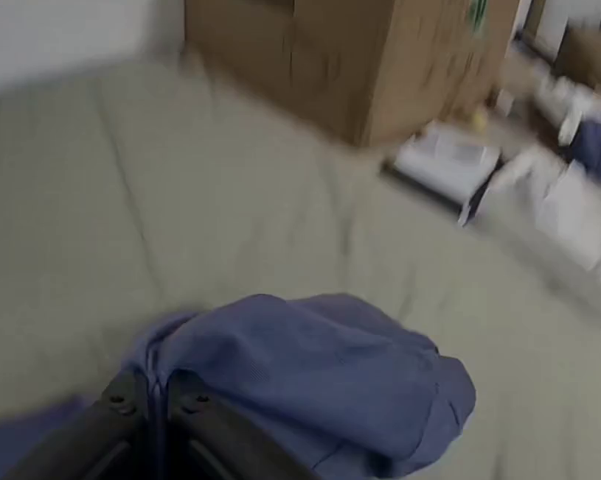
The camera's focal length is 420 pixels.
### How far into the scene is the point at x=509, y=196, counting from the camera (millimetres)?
590 mm

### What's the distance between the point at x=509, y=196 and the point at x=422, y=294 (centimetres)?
22 cm

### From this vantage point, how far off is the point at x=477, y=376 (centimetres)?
44 cm

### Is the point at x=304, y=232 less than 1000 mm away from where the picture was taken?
Yes

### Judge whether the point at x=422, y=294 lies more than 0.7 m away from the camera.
No

